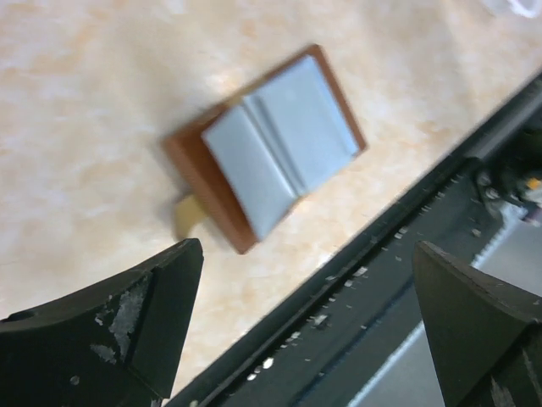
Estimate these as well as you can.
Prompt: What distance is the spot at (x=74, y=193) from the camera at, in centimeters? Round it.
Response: 25 cm.

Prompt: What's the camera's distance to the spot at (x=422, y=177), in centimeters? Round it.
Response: 39 cm.

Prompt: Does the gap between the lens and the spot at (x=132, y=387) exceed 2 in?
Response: Yes.

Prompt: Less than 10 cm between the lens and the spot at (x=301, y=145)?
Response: No.

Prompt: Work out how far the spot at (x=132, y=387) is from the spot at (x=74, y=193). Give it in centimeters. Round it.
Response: 19 cm.

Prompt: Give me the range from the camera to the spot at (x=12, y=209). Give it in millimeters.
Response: 239 mm.

